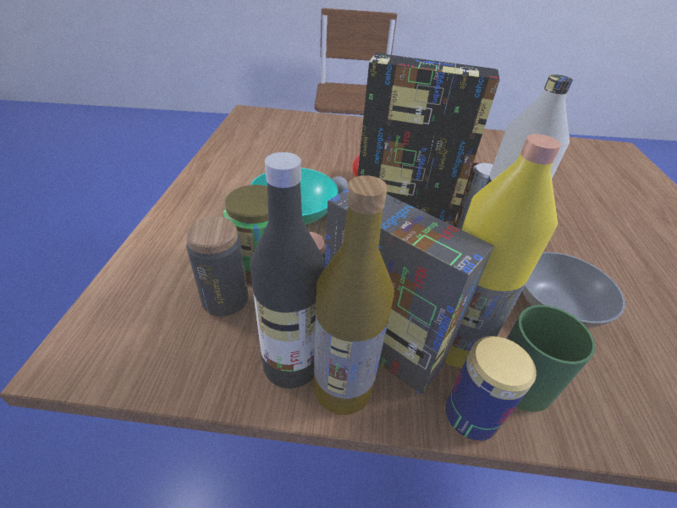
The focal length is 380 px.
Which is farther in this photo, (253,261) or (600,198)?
(600,198)

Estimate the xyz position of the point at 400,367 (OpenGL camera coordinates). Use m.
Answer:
(0.080, -0.147, -0.496)

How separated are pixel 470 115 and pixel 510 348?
37.2 centimetres

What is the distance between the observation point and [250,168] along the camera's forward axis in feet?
2.955

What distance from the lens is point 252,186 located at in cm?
58.5

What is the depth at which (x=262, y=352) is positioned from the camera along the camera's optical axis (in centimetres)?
47.0

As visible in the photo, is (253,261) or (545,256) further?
(545,256)

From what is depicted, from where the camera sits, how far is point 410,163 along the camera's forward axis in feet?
2.229

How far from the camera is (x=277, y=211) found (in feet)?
1.109

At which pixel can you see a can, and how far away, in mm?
(489, 387), 384 mm

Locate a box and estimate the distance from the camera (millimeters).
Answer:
(424,129), 634 millimeters

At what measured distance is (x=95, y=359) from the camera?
508 mm

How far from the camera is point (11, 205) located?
2025 mm

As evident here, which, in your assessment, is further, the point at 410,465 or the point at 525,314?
the point at 410,465

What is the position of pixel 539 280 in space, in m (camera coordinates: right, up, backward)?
(0.341, -0.045, -0.654)

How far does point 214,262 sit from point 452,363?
1.138ft

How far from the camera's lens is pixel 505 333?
22.80 inches

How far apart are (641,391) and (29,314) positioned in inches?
74.98

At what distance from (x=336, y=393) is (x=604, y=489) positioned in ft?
3.959

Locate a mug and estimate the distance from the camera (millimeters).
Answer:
(556, 343), 497 millimeters

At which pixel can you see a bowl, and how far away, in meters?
(575,289), 0.643 meters
